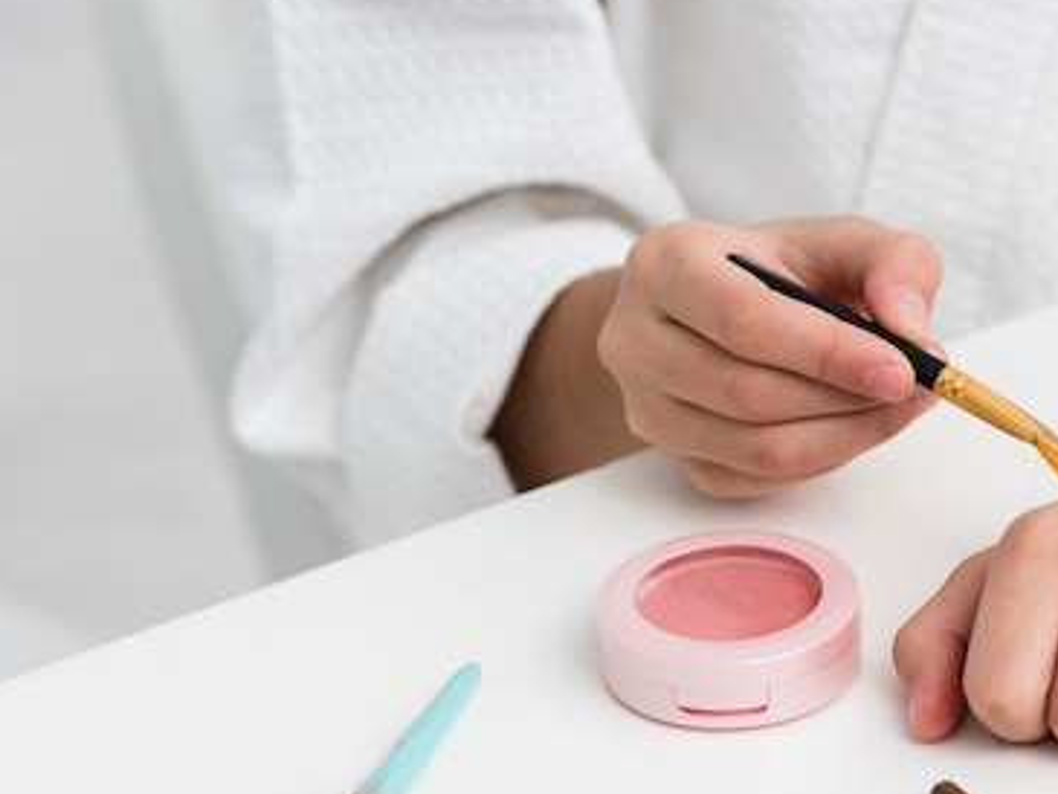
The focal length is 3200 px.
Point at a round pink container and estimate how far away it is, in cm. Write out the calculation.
Location: (729, 630)
Edges: (598, 636), (859, 621)
Size in pixels = √((859 - 598)² + (636 - 621)²) = 261 px
Real size ≈ 6.1 cm
Depth = focal length · real size / size in pixels = 3200 · 6.1 / 261 = 74.8 cm
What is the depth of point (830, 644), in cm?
73.5
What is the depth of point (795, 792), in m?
0.711
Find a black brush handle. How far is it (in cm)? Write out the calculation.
Location: (842, 314)
Edges: (731, 253), (940, 372)
Size in pixels = √((940 - 731)² + (372 - 253)²) = 241 px
Real size ≈ 5.8 cm
Depth = focal length · real size / size in pixels = 3200 · 5.8 / 241 = 77.0 cm
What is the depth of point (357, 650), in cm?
76.6
